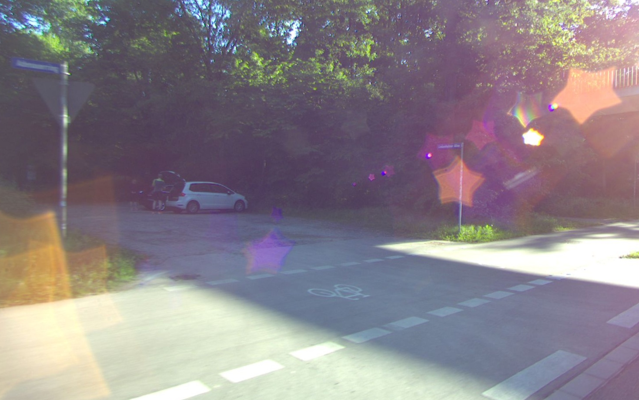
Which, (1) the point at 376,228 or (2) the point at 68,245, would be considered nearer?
(2) the point at 68,245

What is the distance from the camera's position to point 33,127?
33.6m

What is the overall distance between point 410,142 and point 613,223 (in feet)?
31.3

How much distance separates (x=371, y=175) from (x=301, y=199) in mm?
3746

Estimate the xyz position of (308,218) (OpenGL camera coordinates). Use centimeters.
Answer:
(-44, -74, -1797)

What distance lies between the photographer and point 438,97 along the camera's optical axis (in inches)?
687

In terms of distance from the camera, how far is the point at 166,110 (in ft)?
85.1

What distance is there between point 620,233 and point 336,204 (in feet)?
37.9

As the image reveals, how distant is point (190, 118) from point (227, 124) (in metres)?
8.95

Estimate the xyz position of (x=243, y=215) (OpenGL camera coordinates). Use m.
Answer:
(-3.44, -0.66, -19.67)

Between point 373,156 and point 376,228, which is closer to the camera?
point 376,228

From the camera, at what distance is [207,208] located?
2180 cm

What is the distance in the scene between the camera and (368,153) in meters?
20.0

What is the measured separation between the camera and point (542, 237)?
13.3m

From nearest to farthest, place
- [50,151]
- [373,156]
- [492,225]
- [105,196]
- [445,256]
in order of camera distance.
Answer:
1. [445,256]
2. [492,225]
3. [373,156]
4. [50,151]
5. [105,196]

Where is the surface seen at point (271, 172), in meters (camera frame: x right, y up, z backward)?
(-3.11, 1.73, -28.14)

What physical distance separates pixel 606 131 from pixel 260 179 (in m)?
26.3

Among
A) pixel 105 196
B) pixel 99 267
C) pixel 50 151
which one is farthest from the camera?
pixel 105 196

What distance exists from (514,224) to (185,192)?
1463 centimetres

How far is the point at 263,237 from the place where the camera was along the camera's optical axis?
480 inches

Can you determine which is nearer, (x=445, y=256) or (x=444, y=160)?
(x=445, y=256)

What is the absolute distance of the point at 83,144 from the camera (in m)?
32.0

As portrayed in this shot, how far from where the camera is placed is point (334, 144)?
20.9 metres
